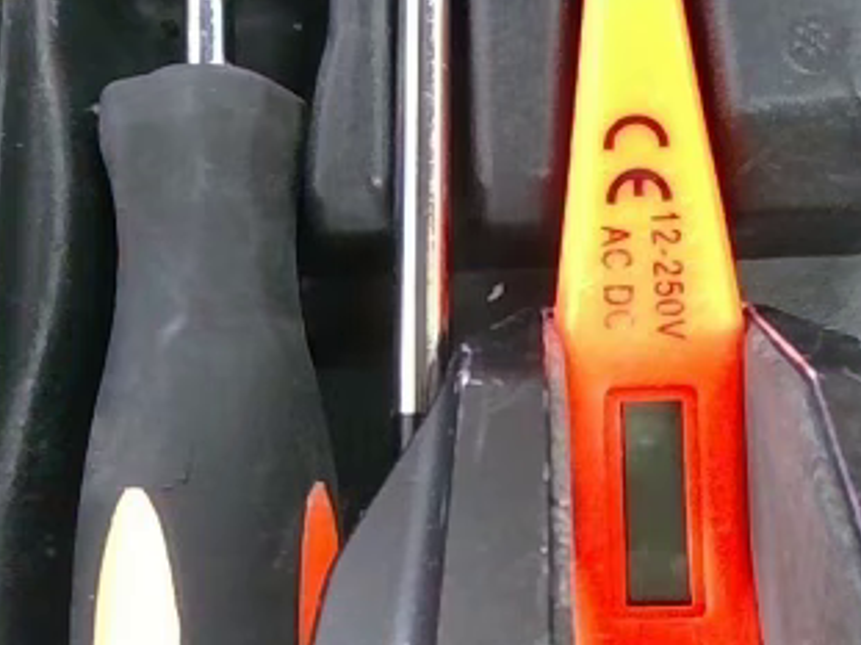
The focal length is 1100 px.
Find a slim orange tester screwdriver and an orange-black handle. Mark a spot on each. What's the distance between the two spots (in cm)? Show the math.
Slim orange tester screwdriver: at (632, 228), depth ≈ 9.5 cm
Orange-black handle: at (197, 535), depth ≈ 9.3 cm
Gap across the image ≈ 4.5 cm
Depth gap = 9.5 - 9.3 = 0.2 cm
Straight-line distance = √(gap across the image² + depth gap²) = √(4.5² + 0.2²) = 4.5 cm
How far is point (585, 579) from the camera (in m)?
0.090
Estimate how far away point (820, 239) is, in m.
0.107
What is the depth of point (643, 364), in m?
0.093
